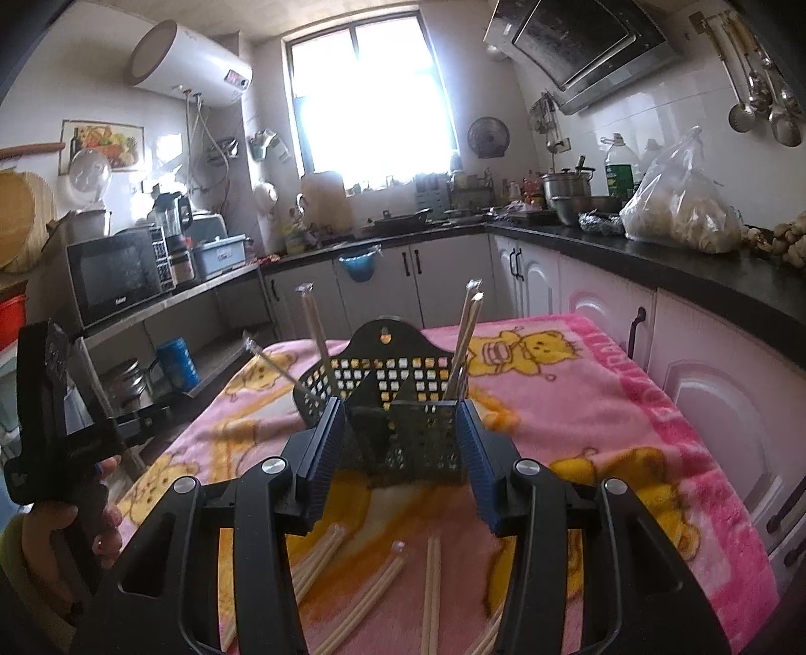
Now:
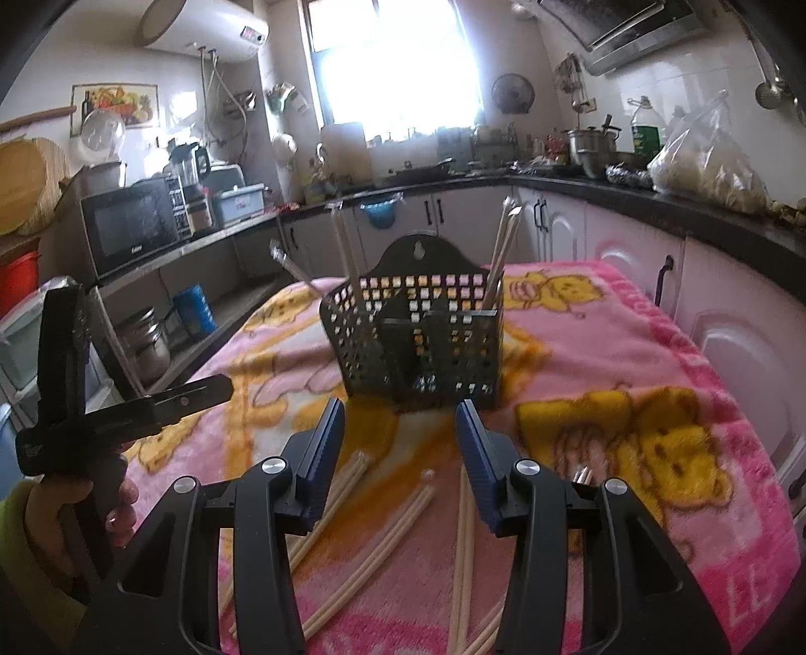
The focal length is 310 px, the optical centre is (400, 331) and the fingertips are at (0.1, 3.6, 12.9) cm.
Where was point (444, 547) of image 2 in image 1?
[412, 611]
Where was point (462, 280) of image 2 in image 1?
[428, 363]
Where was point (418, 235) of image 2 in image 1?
[384, 321]
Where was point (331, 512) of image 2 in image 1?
[311, 579]
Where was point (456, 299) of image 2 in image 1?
[422, 380]
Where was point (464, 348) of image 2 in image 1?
[430, 432]
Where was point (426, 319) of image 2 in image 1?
[393, 407]
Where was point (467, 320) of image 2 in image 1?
[431, 409]
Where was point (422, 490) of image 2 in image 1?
[393, 560]
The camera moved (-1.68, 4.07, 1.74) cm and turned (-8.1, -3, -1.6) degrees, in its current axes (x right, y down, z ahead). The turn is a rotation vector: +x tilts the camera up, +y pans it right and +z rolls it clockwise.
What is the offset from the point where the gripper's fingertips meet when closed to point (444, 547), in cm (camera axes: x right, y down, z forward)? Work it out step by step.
In image 1: (412, 611)
Lens distortion: too large to triangulate
Depth by eye ≈ 17.6 cm
Right of the camera ≈ 3.0 cm
Down from the camera ≈ 15.1 cm
Offset = (right, down, depth) - fingertips = (3.0, 15.1, 17.6) - (0.1, 3.6, 12.9) = (2.9, 11.5, 4.7) cm
Between the fingers? no
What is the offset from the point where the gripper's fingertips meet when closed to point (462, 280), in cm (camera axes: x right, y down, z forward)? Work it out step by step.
In image 1: (428, 363)
Lens distortion: small
With the camera's turn undone = (428, 363) rotated by (8.1, 3, 1.6) degrees = (444, 320)
Shift in y = 320 - 280 = 40 px
Pixels from centre = 320 - 331 = -11 px
Depth = (focal length * move down - pixels from centre * move ahead) / shift = (310 * 4.07 - (-11) * 1.74) / 40 = (1261.7 - (-19.14)) / 40 = 1280.84 / 40 = 32.0 cm
Right of the camera ≈ 6.6 cm
Down from the camera ≈ -5.3 cm
Offset = (right, down, depth) - fingertips = (6.6, -5.3, 32.0) - (0.1, 3.6, 12.9) = (6.5, -8.9, 19.1) cm
Between the fingers? no
